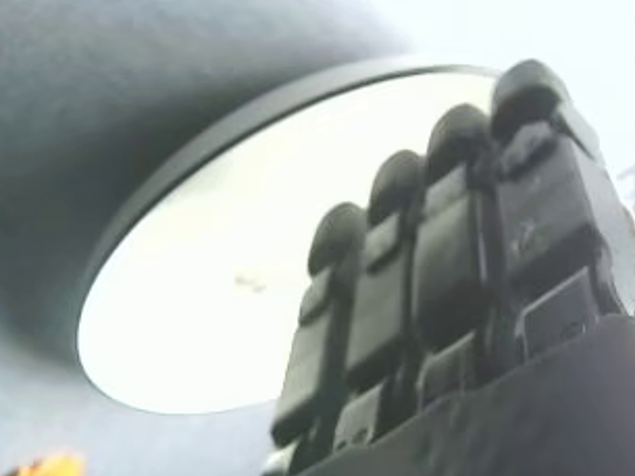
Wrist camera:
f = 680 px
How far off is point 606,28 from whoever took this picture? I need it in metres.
0.289 m
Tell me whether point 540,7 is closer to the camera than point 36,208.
No
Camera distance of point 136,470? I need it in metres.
0.405 m
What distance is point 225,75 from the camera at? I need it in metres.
0.204 m
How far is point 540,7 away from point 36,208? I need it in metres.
0.184 m
